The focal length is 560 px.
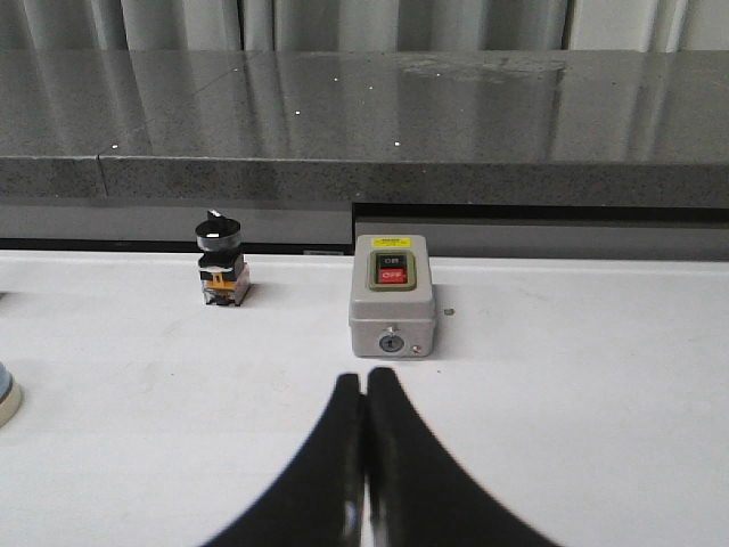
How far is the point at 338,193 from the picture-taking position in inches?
19.45

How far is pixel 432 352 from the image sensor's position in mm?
402

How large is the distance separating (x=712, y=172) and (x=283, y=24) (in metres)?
0.797

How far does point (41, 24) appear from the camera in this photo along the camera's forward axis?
1.070 meters

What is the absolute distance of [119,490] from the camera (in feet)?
0.991

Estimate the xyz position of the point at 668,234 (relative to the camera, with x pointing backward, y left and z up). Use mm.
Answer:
(-507, -275, 23)

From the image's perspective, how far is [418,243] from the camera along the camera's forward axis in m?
0.444

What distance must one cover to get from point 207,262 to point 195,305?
0.045 metres

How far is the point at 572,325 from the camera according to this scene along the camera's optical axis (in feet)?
1.409

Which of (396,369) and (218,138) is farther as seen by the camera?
(218,138)

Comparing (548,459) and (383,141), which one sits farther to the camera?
(383,141)

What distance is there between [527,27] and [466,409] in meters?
0.897

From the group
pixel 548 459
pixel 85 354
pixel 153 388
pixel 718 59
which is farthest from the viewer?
pixel 718 59

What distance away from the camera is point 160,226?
538mm

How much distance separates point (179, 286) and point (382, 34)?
754 mm

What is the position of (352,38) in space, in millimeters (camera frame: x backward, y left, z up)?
(-1080, 16, 425)

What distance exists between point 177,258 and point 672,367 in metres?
0.418

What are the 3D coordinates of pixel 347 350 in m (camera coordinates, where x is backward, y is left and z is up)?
(-0.406, 0.009, -0.065)

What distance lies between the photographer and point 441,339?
1.364 feet

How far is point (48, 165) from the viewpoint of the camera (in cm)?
50.1

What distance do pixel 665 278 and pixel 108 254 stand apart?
0.506 metres

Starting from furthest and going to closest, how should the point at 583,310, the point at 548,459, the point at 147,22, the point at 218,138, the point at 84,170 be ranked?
the point at 147,22
the point at 218,138
the point at 84,170
the point at 583,310
the point at 548,459

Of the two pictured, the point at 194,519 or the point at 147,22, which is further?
the point at 147,22
